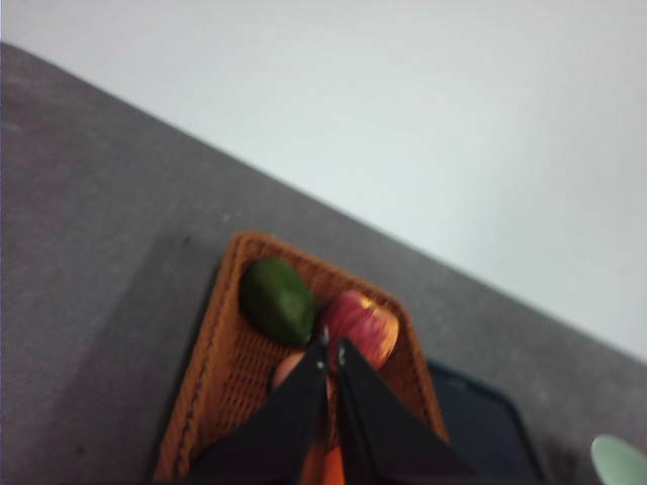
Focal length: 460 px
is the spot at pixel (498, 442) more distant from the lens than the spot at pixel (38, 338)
yes
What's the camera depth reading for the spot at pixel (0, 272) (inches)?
13.0 in
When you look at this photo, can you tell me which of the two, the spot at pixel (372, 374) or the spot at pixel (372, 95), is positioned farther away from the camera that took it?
the spot at pixel (372, 95)
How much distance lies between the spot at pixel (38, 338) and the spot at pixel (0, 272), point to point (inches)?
2.6 in
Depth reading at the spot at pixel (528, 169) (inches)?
29.7 in
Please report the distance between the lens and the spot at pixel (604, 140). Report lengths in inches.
29.0 in
